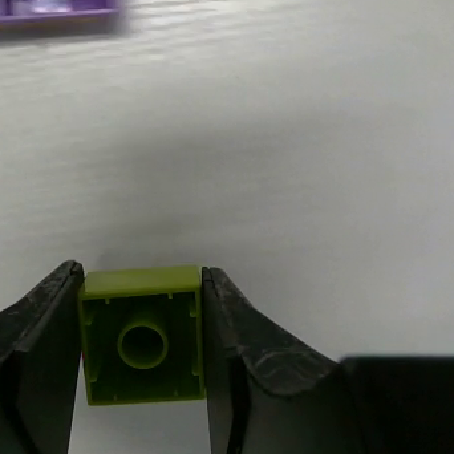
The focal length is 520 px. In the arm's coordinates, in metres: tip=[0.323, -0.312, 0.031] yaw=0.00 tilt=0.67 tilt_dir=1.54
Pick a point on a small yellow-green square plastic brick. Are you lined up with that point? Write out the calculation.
Small yellow-green square plastic brick: pixel (138, 313)
Going straight down, the gripper lands at: (143, 277)
Offset right in the picture ≈ 0.000 m
Offset up in the picture ≈ -0.004 m
Picture right, in the arm's axes = (cos(yaw), sin(yaw)) = (cos(0.00), sin(0.00)) = (1.000, 0.000)
Picture up, in the arm's axes = (-sin(yaw), cos(yaw)) = (0.000, 1.000)
Move = offset right × picture right + offset up × picture up = 0.000 × (1.000, 0.000) + (-0.004) × (0.000, 1.000) = (0.000, -0.004) m
Target = tip + move = (0.323, -0.312) + (0.000, -0.004) = (0.323, -0.316) m
Length of the move = √(0.000² + (-0.004)²) = 0.004 m
Lined up (within 0.02 m)? 0.004 < 0.02, so yes
